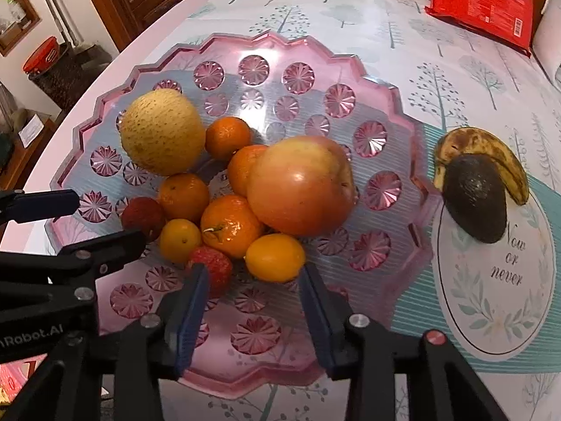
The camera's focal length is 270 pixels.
**Question:** Sweeping your eyes right to left across the picture, which one do you see second, the bright red bumpy fruit at pixel (219, 267) or the avocado?
**Answer:** The bright red bumpy fruit

**Question:** To push the banana closer to the yellow melon, which way in the camera image should the gripper shove it, left or right?
**Answer:** Left

**Question:** In an unaltered print of this photo, which half, right or left, should you tell a friend to check for the yellow melon?
**Answer:** Left

**Question:** Which way, right or left in the image, would the banana be shoved if the bright red bumpy fruit at pixel (219, 267) were pushed straight into it?
**Answer:** Right

**Question:** If the image were mistakenly rotated 180 degrees, which side of centre would the avocado land on, right or left?
**Answer:** Left

**Question:** Which is nearer to bumping into the top border of the picture: the bright red bumpy fruit at pixel (219, 267) or the apple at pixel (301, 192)?
**Answer:** The apple

